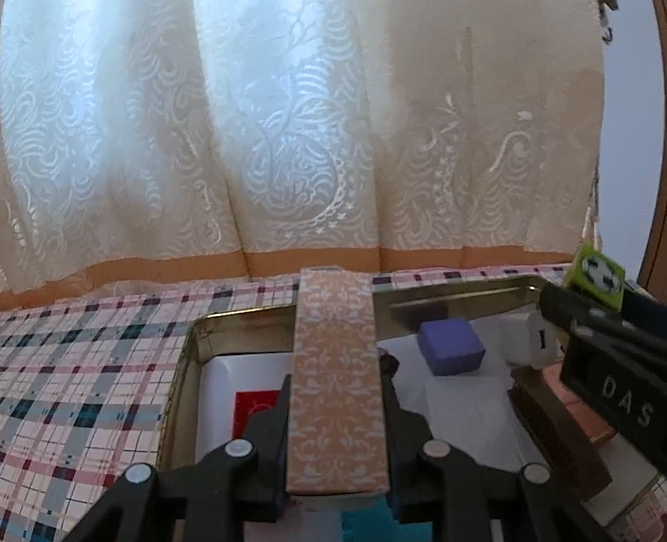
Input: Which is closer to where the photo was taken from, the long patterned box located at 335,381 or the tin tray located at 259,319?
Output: The long patterned box
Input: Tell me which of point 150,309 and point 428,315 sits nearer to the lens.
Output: Point 428,315
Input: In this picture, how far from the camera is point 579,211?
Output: Approximately 36.4 cm
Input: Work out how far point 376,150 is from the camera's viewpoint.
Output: Approximately 32.3 cm
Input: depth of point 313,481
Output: Approximately 6.8 cm
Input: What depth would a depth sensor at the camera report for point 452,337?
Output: Approximately 22.4 cm
